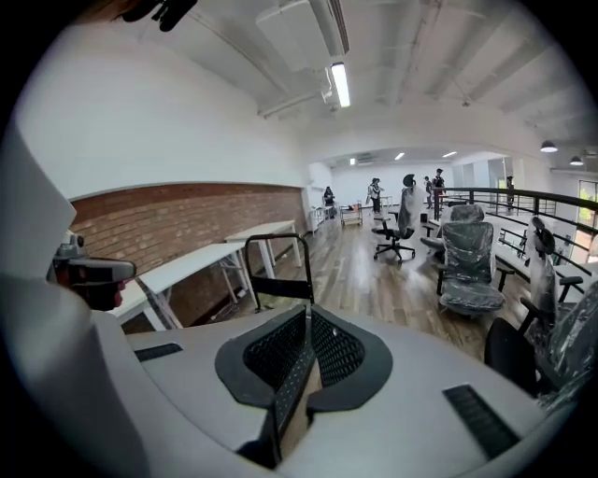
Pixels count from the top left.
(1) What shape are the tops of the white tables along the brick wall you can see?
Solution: Long rectangles
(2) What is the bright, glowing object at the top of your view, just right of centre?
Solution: It is a light fixture on the ceiling.
(3) Is it the cart handle at pixel [280, 267] or the surface at [238, 248] that's closer to the camera?
Solution: the surface at [238, 248]
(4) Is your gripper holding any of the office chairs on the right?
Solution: No, those chairs are standing on the floor away from my gripper.
(5) Looking at this photo, what's the depth of the surface at [274, 220]?
Solution: around 2.65 metres
